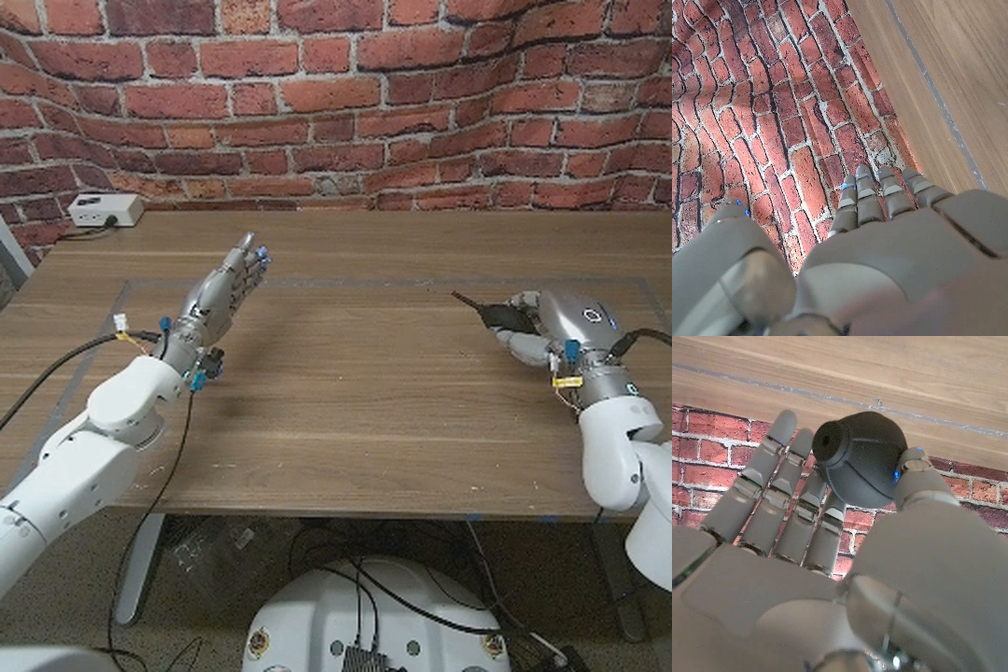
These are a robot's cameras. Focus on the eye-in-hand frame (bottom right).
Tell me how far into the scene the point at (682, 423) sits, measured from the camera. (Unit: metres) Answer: Close to 0.543 m.
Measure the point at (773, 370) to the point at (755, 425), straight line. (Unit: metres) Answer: It comes to 0.337 m.
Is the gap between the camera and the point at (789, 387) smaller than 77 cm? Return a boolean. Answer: True
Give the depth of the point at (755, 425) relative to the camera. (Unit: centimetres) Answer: 59.1 cm or so.
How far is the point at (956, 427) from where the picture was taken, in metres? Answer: Depth: 0.447 m.
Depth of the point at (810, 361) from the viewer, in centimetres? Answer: That's 26.5 cm.
